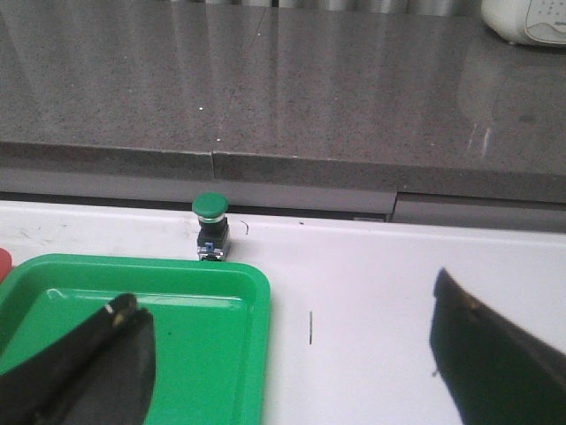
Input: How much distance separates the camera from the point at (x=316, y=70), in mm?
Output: Approximately 714 mm.
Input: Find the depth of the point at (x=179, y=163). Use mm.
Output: Close to 517 mm.
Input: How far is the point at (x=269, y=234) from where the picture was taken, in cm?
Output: The point at (x=269, y=234) sits about 54.1 cm away.
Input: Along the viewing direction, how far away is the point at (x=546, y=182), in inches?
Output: I'd estimate 19.8 in.
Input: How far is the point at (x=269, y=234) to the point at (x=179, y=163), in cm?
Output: My estimate is 13.9 cm.
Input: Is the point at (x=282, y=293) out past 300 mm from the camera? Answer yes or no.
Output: yes
